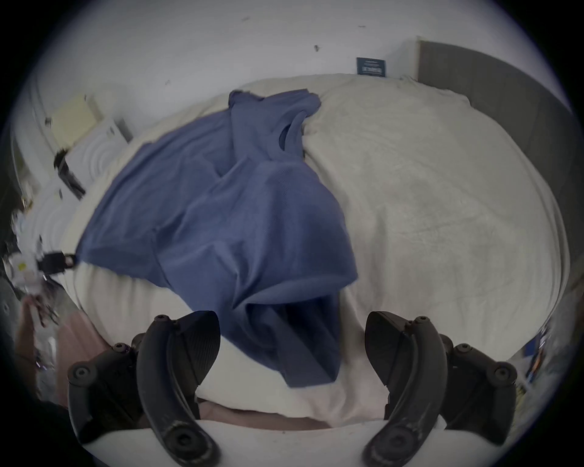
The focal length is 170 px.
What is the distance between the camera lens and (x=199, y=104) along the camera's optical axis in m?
0.660

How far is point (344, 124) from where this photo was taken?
0.780 feet

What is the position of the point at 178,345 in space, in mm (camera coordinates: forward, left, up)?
(71, 64, -63)

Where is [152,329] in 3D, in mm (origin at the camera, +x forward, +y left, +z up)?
(69, 81, -56)

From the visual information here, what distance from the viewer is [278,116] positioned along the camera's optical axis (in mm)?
261

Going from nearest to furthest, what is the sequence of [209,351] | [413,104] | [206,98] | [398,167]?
[209,351]
[398,167]
[413,104]
[206,98]

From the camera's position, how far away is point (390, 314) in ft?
0.362

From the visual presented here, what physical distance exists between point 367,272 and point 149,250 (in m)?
0.295

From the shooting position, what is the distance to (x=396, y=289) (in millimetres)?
111

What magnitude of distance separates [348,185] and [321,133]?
0.365ft

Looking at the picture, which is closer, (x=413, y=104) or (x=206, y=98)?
(x=413, y=104)

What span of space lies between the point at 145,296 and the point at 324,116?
1.219 feet

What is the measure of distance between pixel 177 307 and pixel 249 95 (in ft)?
1.522

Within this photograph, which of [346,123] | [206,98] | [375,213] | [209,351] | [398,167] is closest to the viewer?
[209,351]

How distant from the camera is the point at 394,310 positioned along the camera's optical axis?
0.103m

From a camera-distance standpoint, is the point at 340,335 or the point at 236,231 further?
the point at 236,231

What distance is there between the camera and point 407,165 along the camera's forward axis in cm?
17.5

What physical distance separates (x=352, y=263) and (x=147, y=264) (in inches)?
9.80

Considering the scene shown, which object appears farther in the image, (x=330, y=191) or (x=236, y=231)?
(x=236, y=231)

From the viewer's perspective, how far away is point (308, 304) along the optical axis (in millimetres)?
149

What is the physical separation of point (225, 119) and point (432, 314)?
1.566ft

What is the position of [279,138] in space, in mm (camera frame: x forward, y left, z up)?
(221, 18, 135)

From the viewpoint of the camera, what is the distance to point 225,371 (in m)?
0.105
